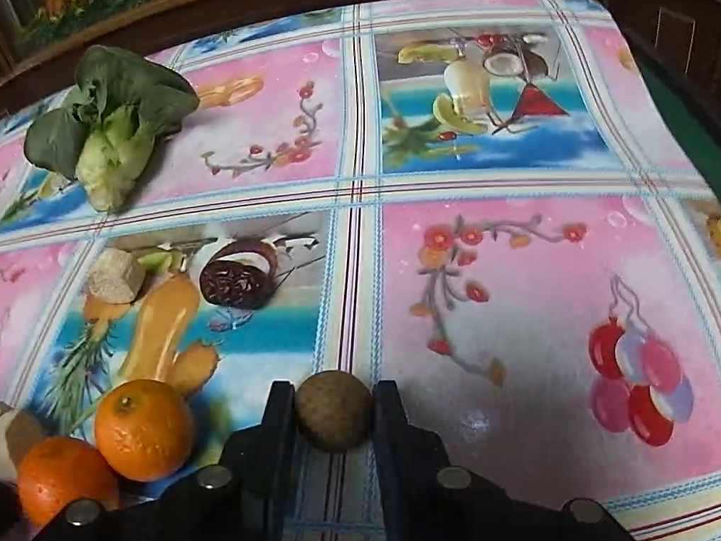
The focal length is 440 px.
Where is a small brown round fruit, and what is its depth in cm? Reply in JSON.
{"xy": [333, 409], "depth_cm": 10.9}
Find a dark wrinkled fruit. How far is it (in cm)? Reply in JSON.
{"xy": [237, 281], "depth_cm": 15.0}
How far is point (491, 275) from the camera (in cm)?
14.7
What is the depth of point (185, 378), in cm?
14.2
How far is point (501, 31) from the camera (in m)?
0.224
